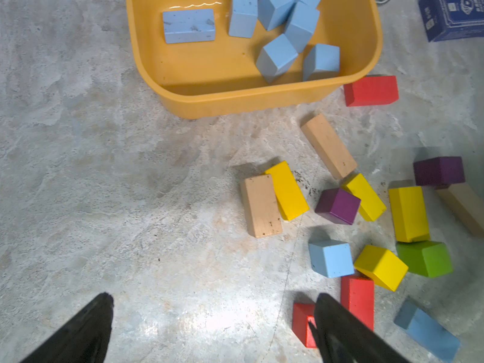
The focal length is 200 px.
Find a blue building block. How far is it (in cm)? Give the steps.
Location: (189, 25)
Edges: (164, 28), (214, 24)
Span in pixels = √((214 − 164)² + (28 − 24)²) = 50 px
Real span ≈ 6.0 cm
Depth = focal length × real span ÷ span in pixels = 200 × 6.0 ÷ 50 = 24.0 cm
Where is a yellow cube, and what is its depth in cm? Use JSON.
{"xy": [378, 263], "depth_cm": 21.7}
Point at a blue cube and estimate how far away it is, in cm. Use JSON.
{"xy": [330, 253], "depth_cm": 21.3}
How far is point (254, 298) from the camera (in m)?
0.231
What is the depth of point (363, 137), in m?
0.263
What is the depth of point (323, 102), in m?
0.263
